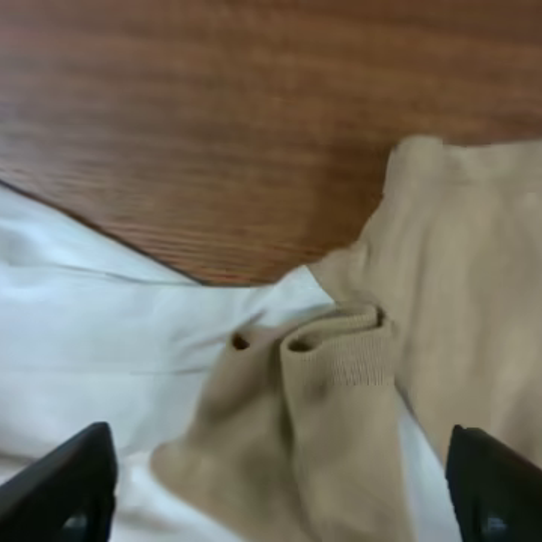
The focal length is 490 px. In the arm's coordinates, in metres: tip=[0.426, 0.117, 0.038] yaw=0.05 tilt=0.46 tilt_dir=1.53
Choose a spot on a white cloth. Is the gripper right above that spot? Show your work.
White cloth: pixel (8, 331)
Where the gripper would land: (286, 396)
Gap right in the picture ~ -0.081 m
Gap up in the picture ~ 0.018 m
Picture right, in the arm's axes = (cos(yaw), sin(yaw)) = (cos(0.05), sin(0.05)) = (0.999, 0.050)
Picture up, in the arm's axes = (-sin(yaw), cos(yaw)) = (-0.050, 0.999)
Move = gap right * picture right + gap up * picture up = -0.081 * (0.999, 0.050) + 0.018 * (-0.050, 0.999) = (-0.082, 0.014) m
New position = tip + move = (0.426, 0.117) + (-0.082, 0.014) = (0.344, 0.131) m
Length of the move = sqrt((-0.082)**2 + 0.014**2) = 0.083 m
Lined up (within 0.02 m)? 0.083 >= 0.02, so no
